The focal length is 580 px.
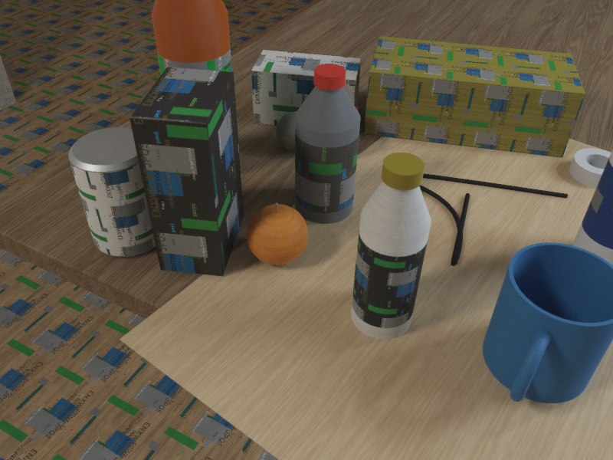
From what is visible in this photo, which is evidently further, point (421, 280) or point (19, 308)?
point (19, 308)

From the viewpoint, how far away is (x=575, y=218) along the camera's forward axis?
638 mm

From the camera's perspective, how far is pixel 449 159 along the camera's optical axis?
72.5cm

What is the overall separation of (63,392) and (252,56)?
0.882m

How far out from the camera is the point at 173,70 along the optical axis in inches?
20.46

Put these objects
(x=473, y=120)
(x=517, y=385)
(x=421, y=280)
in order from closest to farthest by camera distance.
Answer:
(x=517, y=385) < (x=421, y=280) < (x=473, y=120)

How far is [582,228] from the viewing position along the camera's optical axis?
0.562 metres

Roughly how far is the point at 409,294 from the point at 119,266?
0.286 metres

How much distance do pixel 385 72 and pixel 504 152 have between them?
7.33 inches

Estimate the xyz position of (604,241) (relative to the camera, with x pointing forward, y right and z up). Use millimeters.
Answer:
(539, 279, -11)

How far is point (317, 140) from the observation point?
0.558 metres

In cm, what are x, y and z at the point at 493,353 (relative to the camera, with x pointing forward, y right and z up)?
(47.0, 15.2, -10.0)

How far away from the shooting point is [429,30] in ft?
3.456

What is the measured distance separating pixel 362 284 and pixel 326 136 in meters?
0.157

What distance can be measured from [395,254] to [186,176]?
0.611 feet

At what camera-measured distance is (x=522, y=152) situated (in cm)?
73.7

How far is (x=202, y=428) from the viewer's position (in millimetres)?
1251

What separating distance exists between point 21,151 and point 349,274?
188.3 cm

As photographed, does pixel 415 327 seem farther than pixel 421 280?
No

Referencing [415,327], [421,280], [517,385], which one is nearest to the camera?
[517,385]

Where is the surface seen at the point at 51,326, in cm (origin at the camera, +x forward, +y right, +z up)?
(146.1, -64.7, -24.4)

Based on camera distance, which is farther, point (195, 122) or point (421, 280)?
point (421, 280)

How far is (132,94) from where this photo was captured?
242.3 centimetres
